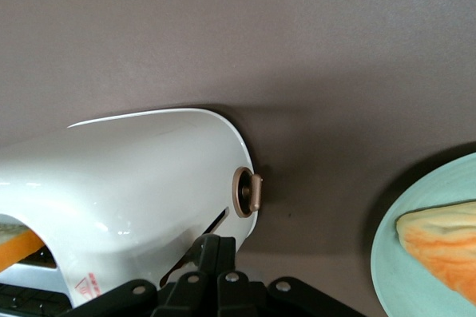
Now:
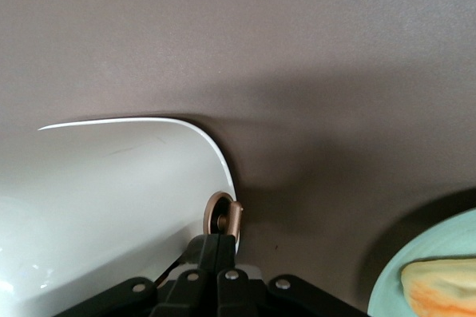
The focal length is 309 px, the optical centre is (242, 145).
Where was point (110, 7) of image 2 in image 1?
[132, 14]
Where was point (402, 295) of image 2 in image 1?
[397, 241]
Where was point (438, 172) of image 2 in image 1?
[421, 137]
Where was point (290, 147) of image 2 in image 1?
[298, 126]
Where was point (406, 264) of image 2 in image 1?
[399, 216]
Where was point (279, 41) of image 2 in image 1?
[285, 37]
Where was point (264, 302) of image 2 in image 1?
on the gripper
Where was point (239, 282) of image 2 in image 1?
on the gripper
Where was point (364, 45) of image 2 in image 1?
[356, 37]
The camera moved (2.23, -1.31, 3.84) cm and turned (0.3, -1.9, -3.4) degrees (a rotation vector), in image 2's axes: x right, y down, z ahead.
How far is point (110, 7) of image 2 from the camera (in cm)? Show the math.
Match in image 1: (132, 14)
Lens distortion: small
Corrected for the turn = (132, 14) rotated by (-0.3, 1.9, 3.4) degrees = (151, 11)
Disparity in x = 151 - 110 = 41 px
Pixels from centre = 151 - 242 = -91 px
Depth = (focal length * move right - pixels from centre * move ahead) / disparity = (309 * 2.23 - (-91) * 3.84) / 41 = (689.07 - (-349.44)) / 41 = 1038.51 / 41 = 25.3 cm
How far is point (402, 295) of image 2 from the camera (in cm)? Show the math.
Match in image 1: (397, 241)
Lens distortion: small
Corrected for the turn = (397, 241) rotated by (-0.3, 1.9, 3.4) degrees = (404, 254)
Disparity in y = 254 - 295 = -41 px
Pixels from centre = 254 - 145 = 109 px
Depth = (focal length * move down - pixels from centre * move ahead) / disparity = (309 * (-1.31) - 109 * 3.84) / (-41) = (-404.79 - 418.56) / (-41) = -823.35 / (-41) = 20.1 cm
